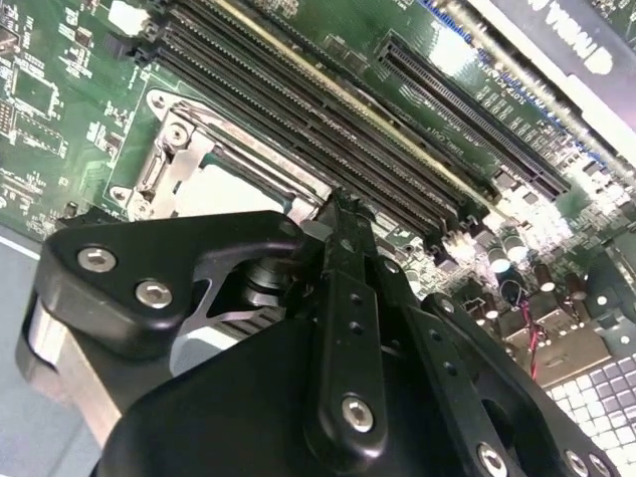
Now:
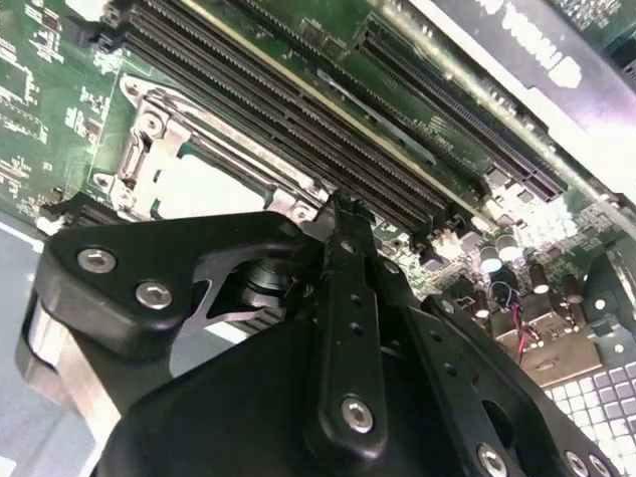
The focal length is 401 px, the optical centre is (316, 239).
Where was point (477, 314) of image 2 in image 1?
[487, 315]
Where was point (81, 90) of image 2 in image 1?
[106, 105]
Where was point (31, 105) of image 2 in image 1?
[53, 120]
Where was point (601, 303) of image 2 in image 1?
[603, 300]
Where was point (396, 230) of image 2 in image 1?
[409, 235]
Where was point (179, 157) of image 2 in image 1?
[201, 167]
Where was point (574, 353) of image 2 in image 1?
[581, 348]
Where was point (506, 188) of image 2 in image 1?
[513, 190]
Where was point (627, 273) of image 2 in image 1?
[628, 267]
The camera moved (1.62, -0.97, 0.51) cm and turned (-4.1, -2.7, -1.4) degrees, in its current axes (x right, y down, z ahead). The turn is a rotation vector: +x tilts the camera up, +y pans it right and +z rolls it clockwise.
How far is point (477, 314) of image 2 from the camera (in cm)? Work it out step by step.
Match in image 1: (487, 315)
Lens distortion: small
Corrected for the turn = (487, 315) rotated by (4.1, 2.7, 1.4) degrees = (506, 291)
Shift in x = 506 − 477 = 29 px
Pixels from centre = 506 − 316 = 190 px
Depth = (focal length × move right − pixels from centre × move ahead) ÷ shift = (401 × 1.62 − 190 × 0.51) ÷ 29 = (649.62 − 96.9) ÷ 29 = 552.72 ÷ 29 = 19.1 cm
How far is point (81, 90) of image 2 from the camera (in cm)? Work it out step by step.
Match in image 1: (106, 105)
Lens distortion: small
Corrected for the turn = (106, 105) rotated by (4.1, 2.7, 1.4) degrees = (128, 71)
Shift in x = 128 − 81 = 47 px
Pixels from centre = 128 − 316 = -188 px
Depth = (focal length × move right − pixels from centre × move ahead) ÷ shift = (401 × 1.62 − (-188) × 0.51) ÷ 47 = (649.62 − (-95.88)) ÷ 47 = 745.5 ÷ 47 = 15.9 cm
